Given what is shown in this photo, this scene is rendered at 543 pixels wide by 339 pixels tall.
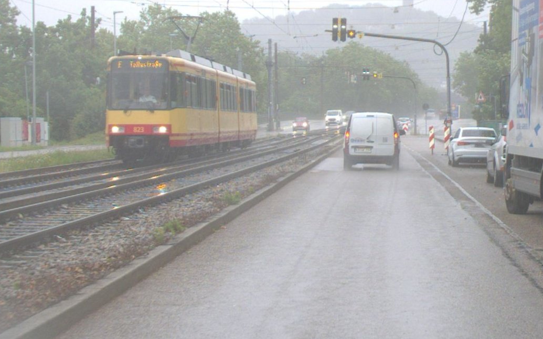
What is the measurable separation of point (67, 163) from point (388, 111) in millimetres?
9867

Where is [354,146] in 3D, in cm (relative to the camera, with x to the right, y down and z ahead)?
(256, -71, 5499)

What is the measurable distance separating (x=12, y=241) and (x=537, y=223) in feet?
28.9

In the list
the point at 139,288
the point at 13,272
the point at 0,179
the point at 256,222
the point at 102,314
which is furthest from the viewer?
the point at 0,179

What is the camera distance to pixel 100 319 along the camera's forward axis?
44.7 ft

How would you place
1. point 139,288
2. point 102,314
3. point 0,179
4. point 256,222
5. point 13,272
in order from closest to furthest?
point 102,314 → point 139,288 → point 13,272 → point 256,222 → point 0,179

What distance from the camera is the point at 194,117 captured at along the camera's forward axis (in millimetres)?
58299

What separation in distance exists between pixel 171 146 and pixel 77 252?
40.7m

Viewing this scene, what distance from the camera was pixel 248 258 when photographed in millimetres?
19686

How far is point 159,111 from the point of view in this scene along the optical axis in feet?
189

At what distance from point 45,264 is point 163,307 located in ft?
12.4

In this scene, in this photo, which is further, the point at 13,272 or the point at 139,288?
the point at 13,272

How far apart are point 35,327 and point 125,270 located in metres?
4.62

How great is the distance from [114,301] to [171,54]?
43801 mm

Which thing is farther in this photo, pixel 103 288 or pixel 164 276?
pixel 164 276

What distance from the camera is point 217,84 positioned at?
210 ft

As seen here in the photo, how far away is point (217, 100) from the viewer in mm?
64179

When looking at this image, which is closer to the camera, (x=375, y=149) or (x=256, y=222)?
(x=256, y=222)

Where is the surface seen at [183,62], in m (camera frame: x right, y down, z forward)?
(-2.83, -3.44, 57.99)

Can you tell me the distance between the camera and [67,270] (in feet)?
56.5

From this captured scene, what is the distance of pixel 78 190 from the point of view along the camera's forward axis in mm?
34336

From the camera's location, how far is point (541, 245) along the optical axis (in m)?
22.3

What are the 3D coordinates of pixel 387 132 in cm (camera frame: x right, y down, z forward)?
(354, -112, 5496)
